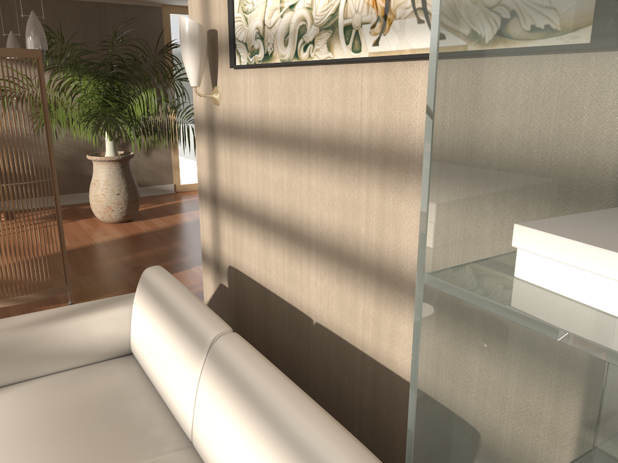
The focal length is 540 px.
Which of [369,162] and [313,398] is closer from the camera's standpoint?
[369,162]

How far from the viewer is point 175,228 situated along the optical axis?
5.55m

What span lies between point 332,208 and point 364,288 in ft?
0.90

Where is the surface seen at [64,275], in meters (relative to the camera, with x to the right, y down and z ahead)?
(-1.63, 0.30, 3.57)

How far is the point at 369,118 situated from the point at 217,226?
125cm

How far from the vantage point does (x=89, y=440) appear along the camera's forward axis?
1625 mm

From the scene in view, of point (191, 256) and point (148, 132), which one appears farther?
point (148, 132)

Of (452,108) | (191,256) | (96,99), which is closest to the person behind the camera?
(452,108)

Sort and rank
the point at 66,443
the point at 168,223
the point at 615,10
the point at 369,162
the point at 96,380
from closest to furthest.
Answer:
the point at 615,10 < the point at 369,162 < the point at 66,443 < the point at 96,380 < the point at 168,223

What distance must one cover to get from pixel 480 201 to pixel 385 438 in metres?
1.32

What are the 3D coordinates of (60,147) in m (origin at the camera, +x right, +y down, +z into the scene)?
(-2.99, -1.01, 6.45)

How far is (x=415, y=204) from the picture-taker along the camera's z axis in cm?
138

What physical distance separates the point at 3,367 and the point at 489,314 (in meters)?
1.94

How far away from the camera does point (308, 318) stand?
193cm

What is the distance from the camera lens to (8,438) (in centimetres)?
164

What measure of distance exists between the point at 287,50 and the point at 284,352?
1143mm

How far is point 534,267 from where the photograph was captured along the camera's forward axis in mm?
442

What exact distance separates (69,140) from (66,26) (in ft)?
4.31

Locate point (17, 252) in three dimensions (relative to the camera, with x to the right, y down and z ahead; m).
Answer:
(-2.59, 0.18, 4.75)

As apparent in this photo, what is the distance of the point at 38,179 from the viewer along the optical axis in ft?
21.0

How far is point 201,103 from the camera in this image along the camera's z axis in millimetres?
2489

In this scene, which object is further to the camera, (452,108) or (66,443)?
(66,443)

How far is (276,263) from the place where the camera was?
82.1 inches
